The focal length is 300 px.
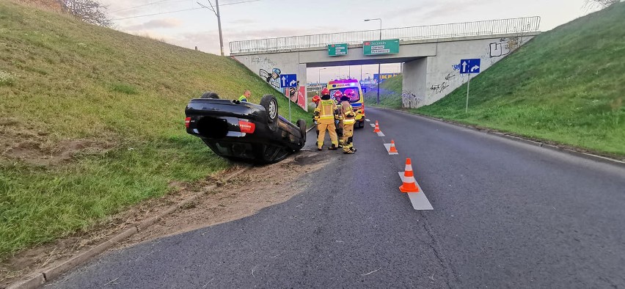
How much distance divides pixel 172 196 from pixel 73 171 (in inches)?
60.0

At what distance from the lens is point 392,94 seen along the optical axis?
50.4 m

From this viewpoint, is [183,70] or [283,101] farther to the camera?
[283,101]

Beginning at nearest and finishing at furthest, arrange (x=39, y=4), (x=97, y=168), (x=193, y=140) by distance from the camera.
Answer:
(x=97, y=168)
(x=193, y=140)
(x=39, y=4)

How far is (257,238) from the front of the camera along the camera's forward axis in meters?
3.38

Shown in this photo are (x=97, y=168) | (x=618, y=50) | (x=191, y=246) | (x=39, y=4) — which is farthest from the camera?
(x=39, y=4)

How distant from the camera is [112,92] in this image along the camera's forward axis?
936 cm

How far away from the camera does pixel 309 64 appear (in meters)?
29.9

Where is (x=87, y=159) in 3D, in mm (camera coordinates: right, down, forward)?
(-3845, 257, 5172)

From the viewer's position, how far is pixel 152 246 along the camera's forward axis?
3.31m

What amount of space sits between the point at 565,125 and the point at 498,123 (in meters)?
2.88

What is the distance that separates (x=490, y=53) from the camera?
83.7 ft

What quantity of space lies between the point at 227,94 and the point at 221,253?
1643cm

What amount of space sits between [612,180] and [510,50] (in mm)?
24983

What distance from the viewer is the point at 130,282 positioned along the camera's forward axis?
2672mm

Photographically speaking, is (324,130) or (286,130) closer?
(286,130)

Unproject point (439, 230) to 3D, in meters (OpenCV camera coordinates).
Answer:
(1.43, 0.97, 3.39)

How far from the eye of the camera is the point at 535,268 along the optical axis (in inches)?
104

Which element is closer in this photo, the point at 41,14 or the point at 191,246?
the point at 191,246

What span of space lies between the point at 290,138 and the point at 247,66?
79.5ft

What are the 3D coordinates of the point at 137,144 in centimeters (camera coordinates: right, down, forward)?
(-377, 1, 651)

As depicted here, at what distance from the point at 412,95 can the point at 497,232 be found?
29561 mm

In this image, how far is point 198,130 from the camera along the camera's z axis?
5.50 meters
